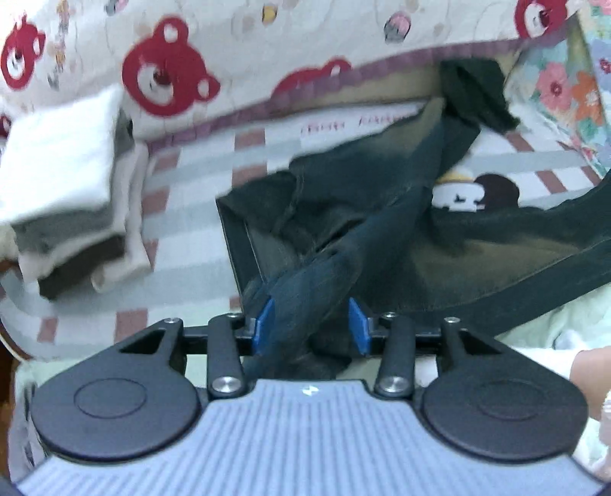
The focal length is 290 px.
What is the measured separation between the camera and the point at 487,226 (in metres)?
0.38

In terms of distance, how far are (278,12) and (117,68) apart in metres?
0.36

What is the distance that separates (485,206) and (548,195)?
195 millimetres

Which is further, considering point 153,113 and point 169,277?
point 153,113

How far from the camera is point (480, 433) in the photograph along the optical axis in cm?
4.0

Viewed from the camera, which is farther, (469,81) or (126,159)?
(469,81)

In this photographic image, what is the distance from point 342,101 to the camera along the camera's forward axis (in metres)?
0.61

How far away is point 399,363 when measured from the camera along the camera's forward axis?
0.230ft

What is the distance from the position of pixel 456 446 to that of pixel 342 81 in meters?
0.66

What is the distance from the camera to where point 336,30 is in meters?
0.46

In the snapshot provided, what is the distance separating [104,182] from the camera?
1.038ft

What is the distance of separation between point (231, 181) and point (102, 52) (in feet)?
1.41

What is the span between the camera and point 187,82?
0.50 m

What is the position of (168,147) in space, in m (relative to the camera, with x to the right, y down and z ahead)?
(-0.342, -0.227, 0.619)

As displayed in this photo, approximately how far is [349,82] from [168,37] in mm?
403

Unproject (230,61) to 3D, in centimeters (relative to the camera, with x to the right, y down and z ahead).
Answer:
(-16.0, -36.2, 48.8)

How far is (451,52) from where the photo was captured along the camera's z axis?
506 mm

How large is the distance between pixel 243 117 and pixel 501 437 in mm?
675

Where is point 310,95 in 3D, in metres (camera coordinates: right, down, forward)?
(0.004, -0.321, 0.588)

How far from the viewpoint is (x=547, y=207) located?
42.1 cm

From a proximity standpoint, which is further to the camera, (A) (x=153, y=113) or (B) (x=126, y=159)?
(A) (x=153, y=113)
